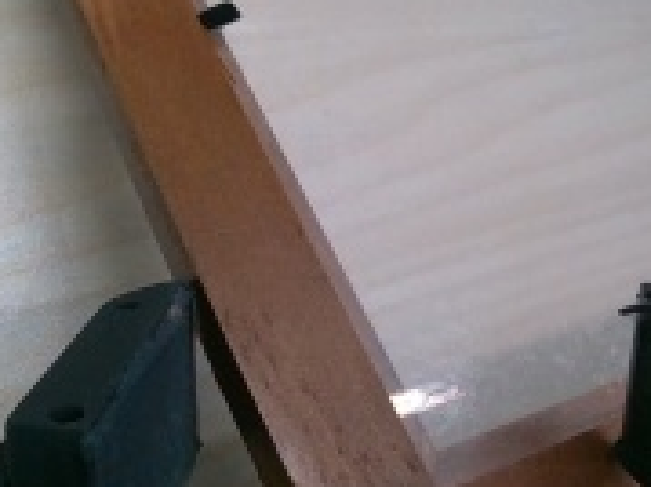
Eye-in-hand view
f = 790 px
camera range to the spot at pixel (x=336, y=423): 3.7 inches
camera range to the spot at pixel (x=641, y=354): 3.5 inches
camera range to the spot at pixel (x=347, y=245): 6.2 inches
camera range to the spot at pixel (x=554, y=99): 8.0 inches
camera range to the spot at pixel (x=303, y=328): 3.9 inches
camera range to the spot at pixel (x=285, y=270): 4.1 inches
